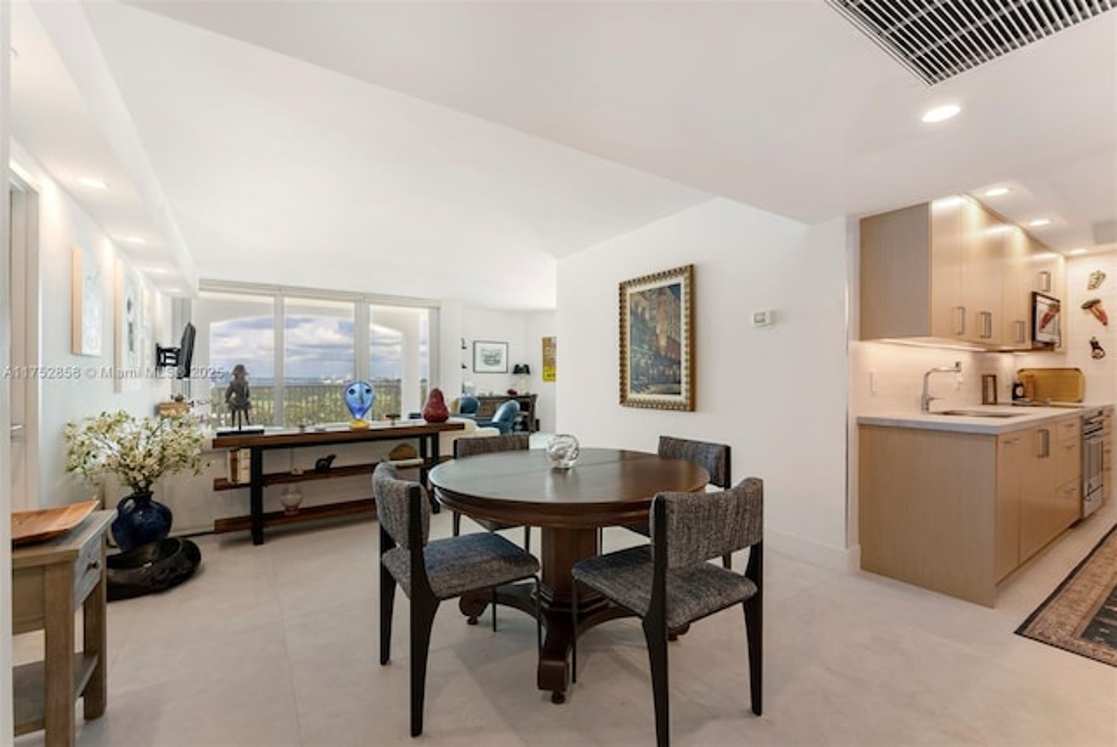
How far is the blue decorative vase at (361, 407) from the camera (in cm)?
397.5
